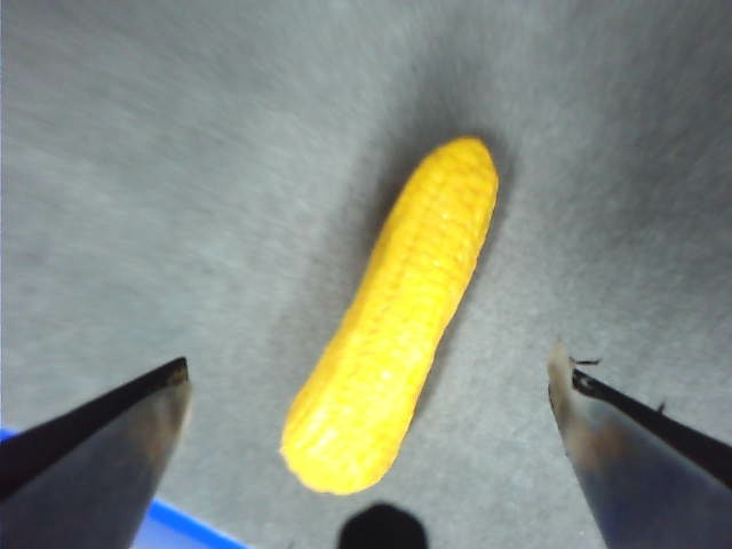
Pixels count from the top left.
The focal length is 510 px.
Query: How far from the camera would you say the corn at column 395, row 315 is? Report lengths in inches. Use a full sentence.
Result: The range from the camera to the corn at column 395, row 315 is 6.6 in.
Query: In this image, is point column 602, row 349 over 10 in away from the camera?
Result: no
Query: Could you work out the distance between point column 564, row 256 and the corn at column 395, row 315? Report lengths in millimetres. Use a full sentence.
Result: The Euclidean distance from point column 564, row 256 to the corn at column 395, row 315 measures 73 mm.
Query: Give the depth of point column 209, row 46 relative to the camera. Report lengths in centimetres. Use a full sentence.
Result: The estimated depth of point column 209, row 46 from the camera is 19.9 cm.
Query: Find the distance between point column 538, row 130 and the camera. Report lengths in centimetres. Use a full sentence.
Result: Relative to the camera, point column 538, row 130 sits at a depth of 19.0 cm.
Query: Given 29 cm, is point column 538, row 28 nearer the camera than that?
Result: yes
